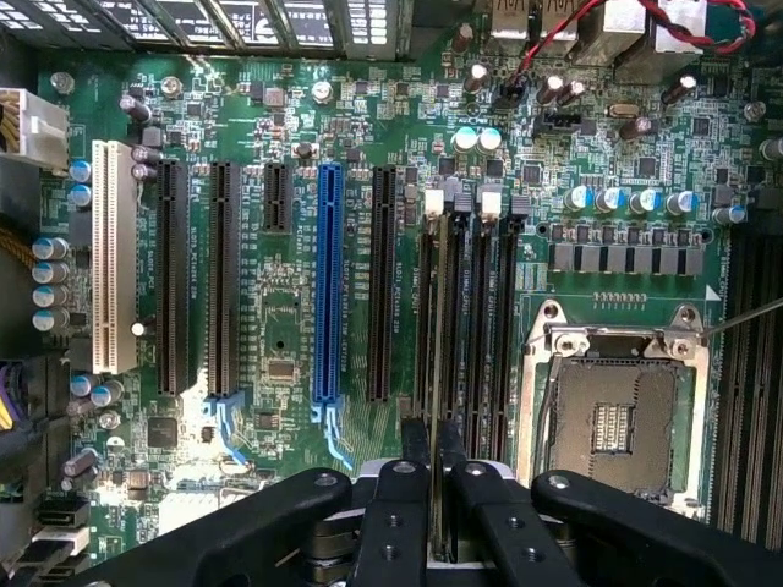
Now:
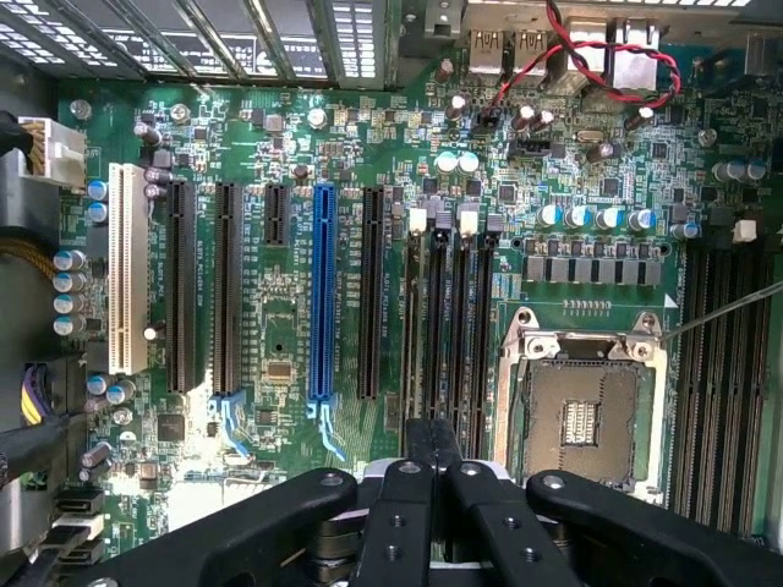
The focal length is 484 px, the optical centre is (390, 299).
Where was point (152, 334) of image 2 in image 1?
[140, 329]
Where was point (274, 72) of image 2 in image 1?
[275, 41]
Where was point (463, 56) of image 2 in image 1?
[483, 23]
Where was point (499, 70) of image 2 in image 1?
[525, 35]
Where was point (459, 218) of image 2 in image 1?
[480, 200]
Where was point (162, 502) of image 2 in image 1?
[152, 513]
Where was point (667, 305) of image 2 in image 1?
[708, 297]
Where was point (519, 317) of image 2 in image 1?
[545, 311]
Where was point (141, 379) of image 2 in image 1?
[129, 379]
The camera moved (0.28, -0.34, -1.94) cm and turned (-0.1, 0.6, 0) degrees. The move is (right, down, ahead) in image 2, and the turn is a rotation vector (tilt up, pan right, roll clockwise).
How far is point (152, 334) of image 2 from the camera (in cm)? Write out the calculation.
Match in image 1: (140, 329)
Lens distortion: small
With the camera's turn undone = (140, 329) rotated by (0.1, -0.6, 0) degrees = (134, 328)
Parallax in x = 134 - 152 = -18 px
Pixels from centre = 134 - 390 = -256 px
Depth = (focal length * move right - pixels from centre * move ahead) / parallax = (484 * 0.28 - (-256) * (-1.94)) / (-18) = (135.52 - 496.64) / (-18) = -361.12 / (-18) = 20.1 cm
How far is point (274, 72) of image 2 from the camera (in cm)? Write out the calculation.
Match in image 1: (275, 41)
Lens distortion: small
With the camera's turn undone = (275, 41) rotated by (0.1, -0.6, 0) degrees = (270, 39)
Parallax in y = 39 - 72 = -33 px
Pixels from centre = 39 - 299 = -260 px
Depth = (focal length * move down - pixels from centre * move ahead) / parallax = (484 * (-0.34) - (-260) * (-1.94)) / (-33) = (-164.56 - 504.4) / (-33) = -668.96 / (-33) = 20.3 cm
